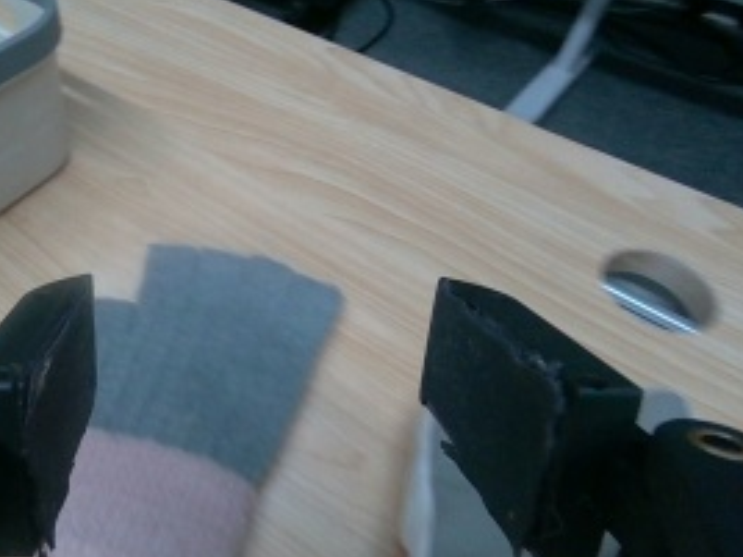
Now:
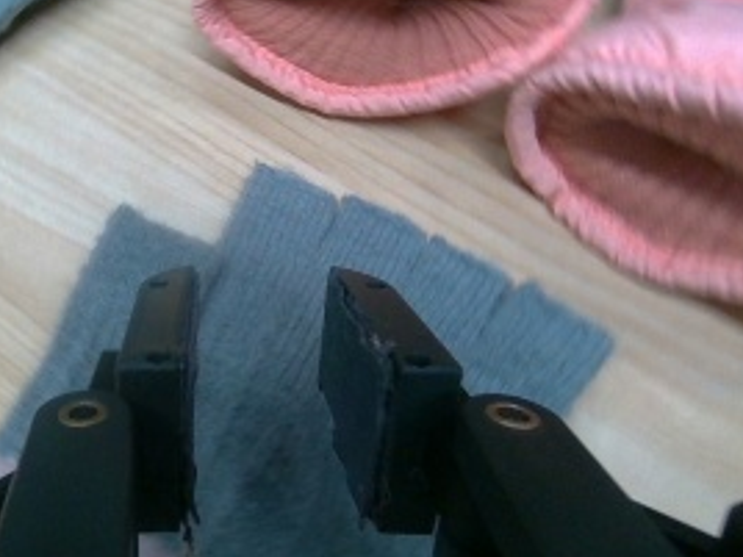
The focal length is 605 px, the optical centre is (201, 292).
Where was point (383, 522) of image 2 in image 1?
on the gripper
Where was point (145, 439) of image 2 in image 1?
on the gripper
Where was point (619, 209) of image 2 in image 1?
out of view
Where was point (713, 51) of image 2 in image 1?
out of view
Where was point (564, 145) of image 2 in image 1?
out of view
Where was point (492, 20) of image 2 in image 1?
out of view
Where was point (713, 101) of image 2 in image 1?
out of view
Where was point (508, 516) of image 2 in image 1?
on the gripper
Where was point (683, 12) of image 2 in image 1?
out of view
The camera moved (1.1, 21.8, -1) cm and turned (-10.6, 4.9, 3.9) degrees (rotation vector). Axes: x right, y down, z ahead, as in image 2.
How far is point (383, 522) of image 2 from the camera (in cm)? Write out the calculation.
In image 1: it moves with the camera, so can't triangulate
Depth ≈ 7.4 cm
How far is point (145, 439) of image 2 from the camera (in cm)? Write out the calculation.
In image 1: it moves with the camera, so can't triangulate
Depth ≈ 7.2 cm
